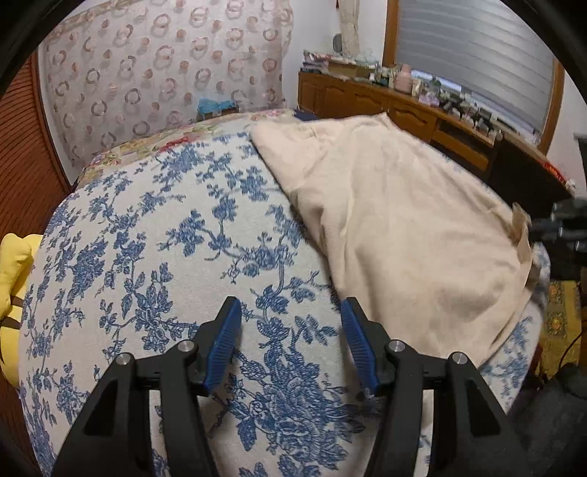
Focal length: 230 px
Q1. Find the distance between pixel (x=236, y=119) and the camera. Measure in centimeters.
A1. The depth is 122.3cm.

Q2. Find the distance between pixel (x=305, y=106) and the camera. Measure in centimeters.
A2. The depth is 200.8cm.

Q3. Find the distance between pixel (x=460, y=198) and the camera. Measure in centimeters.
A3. The depth is 21.9cm.

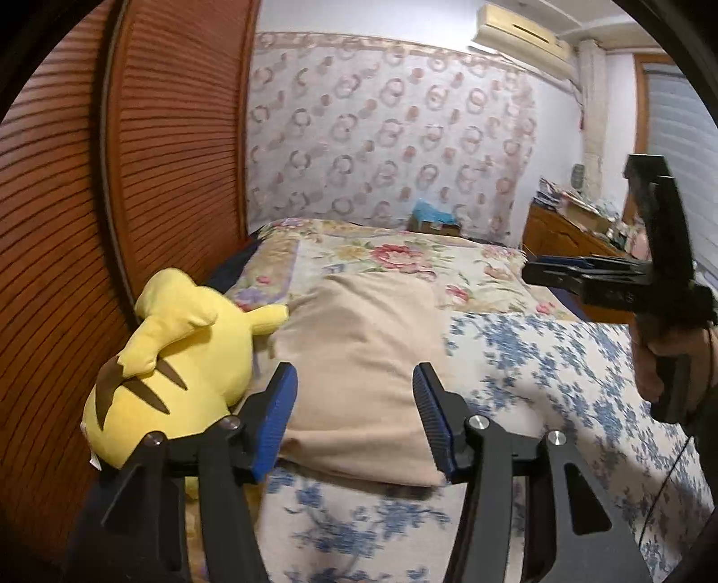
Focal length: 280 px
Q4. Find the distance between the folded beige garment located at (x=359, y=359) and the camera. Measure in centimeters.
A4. The depth is 21.0cm.

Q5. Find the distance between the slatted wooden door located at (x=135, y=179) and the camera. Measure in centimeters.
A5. The depth is 41.0cm.

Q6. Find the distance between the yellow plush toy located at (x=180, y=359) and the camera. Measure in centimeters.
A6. The depth is 35.2cm.

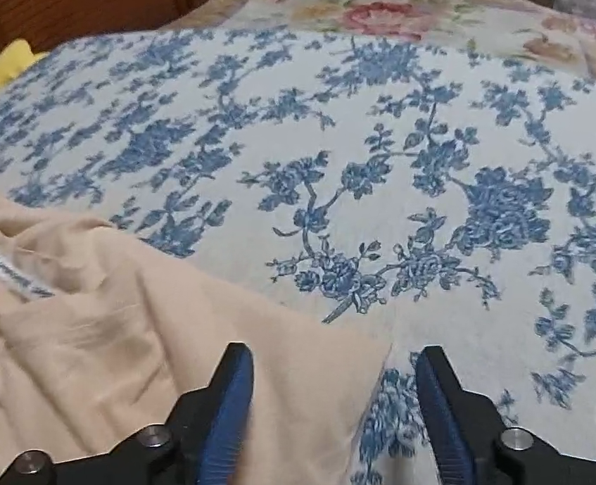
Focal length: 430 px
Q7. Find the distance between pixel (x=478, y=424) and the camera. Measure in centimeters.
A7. The depth is 8.1cm.

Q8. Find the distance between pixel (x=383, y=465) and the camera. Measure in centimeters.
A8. The depth is 13.4cm.

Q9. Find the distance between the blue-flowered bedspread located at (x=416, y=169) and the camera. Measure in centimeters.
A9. The depth is 23.1cm.

